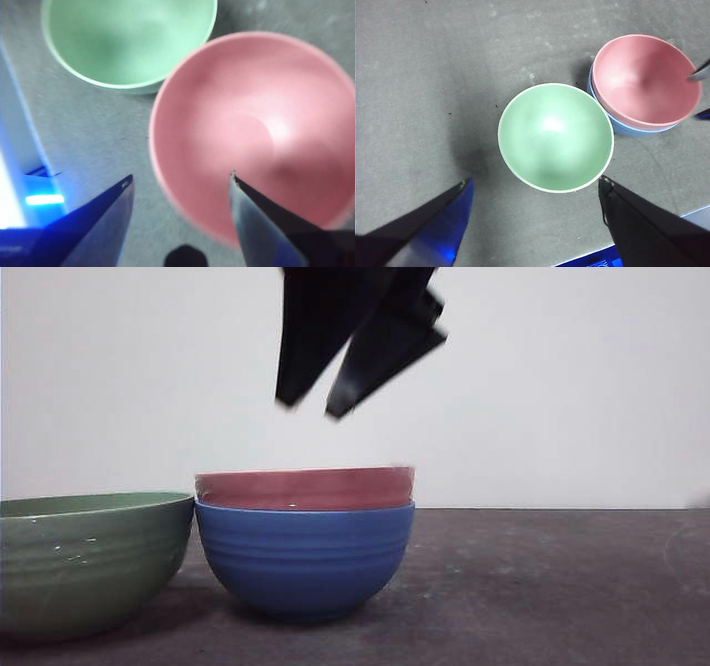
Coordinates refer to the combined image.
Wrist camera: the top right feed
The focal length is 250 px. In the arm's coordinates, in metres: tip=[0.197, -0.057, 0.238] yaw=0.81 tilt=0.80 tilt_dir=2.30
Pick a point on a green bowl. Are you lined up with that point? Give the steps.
Green bowl: pixel (556, 136)
Going straight down, the gripper lands at: (524, 226)
Gap right in the picture ~ 0.048 m
Gap up in the picture ~ 0.130 m
Picture right, in the arm's axes = (cos(yaw), sin(yaw)) = (cos(0.81), sin(0.81)) = (0.689, 0.724)
Picture up, in the arm's axes = (-sin(yaw), cos(yaw)) = (-0.724, 0.689)
Move = gap right * picture right + gap up * picture up = 0.048 * (0.689, 0.724) + 0.130 * (-0.724, 0.689) = (-0.061, 0.124) m
Target = tip + move = (0.197, -0.057) + (-0.061, 0.124) = (0.136, 0.067) m
Distance to move = sqrt((-0.061)**2 + 0.124**2) = 0.138 m
Lined up (within 0.02 m)? 0.138 >= 0.02, so no
